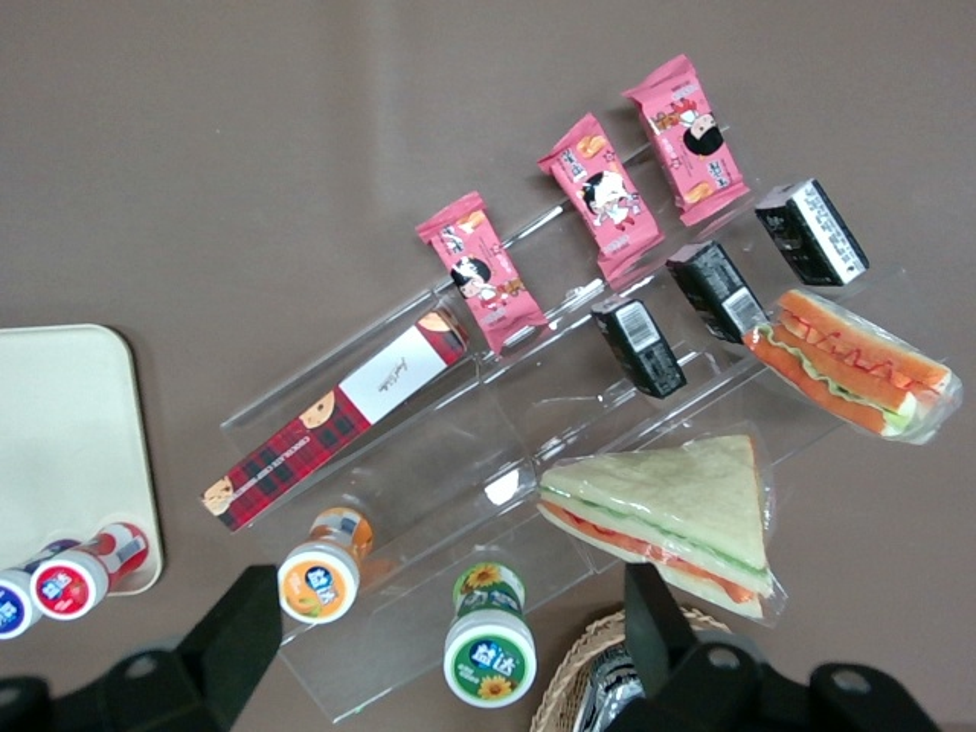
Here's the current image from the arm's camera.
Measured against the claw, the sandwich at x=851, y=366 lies right.
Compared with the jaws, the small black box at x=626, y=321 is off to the right.
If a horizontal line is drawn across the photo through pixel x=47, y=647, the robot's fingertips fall above it.
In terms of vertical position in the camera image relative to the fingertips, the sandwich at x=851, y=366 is further up.
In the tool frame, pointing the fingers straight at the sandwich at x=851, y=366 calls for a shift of 8.2 inches right and 1.2 inches up.
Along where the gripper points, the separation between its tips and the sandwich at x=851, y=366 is 7.0 inches.
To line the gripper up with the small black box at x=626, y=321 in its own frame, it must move 2.1 inches up.
